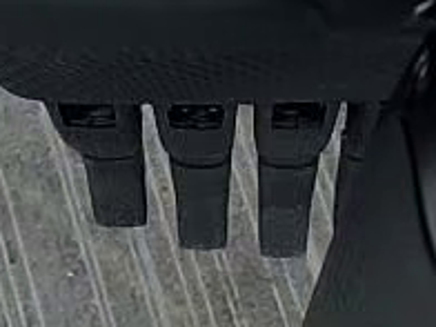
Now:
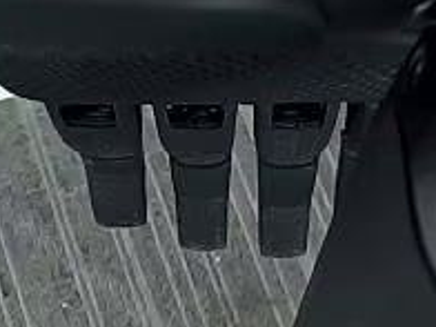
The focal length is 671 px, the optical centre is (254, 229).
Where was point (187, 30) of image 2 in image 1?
on the gripper
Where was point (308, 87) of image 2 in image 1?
on the gripper
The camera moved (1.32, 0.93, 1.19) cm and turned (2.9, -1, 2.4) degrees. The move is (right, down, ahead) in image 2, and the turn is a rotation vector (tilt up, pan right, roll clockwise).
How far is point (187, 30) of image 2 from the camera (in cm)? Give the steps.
In image 1: it moves with the camera, so can't triangulate
Depth by eye ~ 6.5 cm
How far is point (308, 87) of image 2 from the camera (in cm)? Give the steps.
In image 1: it moves with the camera, so can't triangulate
Depth by eye ~ 8.2 cm
